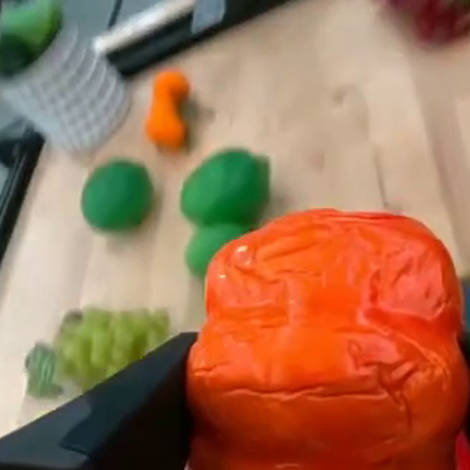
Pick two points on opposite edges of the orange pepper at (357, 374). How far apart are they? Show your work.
Physical size ≈ 5.2 cm
Edges: (189, 374), (467, 374)
Apparent size = 467 - 189 = 278 px
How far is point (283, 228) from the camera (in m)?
0.10
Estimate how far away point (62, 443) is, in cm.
6.0
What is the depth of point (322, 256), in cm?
9.5
